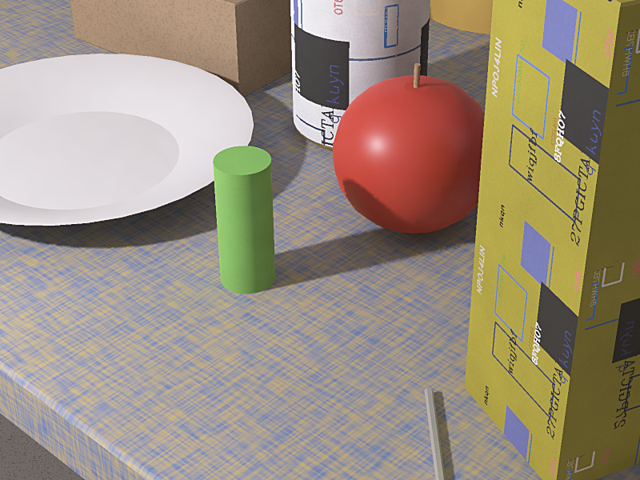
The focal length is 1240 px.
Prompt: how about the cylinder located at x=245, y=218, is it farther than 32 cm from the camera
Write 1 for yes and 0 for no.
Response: 1

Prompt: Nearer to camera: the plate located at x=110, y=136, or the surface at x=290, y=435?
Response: the surface at x=290, y=435

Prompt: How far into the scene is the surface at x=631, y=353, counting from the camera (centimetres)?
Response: 38.9 cm

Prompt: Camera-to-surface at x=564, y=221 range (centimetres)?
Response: 36.3 cm

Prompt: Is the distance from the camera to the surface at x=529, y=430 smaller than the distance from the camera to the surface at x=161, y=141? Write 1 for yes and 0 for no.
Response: 1

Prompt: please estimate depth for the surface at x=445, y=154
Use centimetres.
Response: 50.2 cm

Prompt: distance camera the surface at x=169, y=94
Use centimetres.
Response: 63.0 cm

